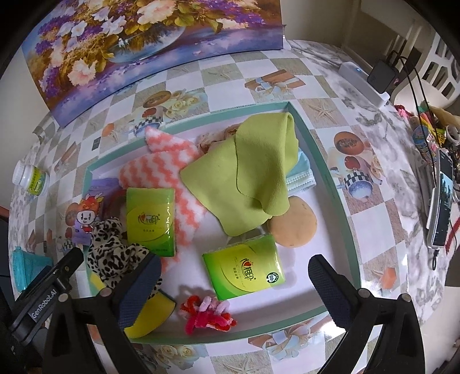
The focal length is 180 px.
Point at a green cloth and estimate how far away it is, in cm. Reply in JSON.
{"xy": [249, 169], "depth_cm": 13.0}
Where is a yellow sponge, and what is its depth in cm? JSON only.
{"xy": [149, 314], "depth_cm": 13.0}
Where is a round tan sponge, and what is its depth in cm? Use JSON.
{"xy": [293, 221], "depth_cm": 16.0}
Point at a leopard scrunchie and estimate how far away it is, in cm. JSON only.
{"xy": [110, 247], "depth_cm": 11.6}
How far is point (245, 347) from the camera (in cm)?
14.5
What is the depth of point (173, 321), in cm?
15.5
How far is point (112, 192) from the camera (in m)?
0.176
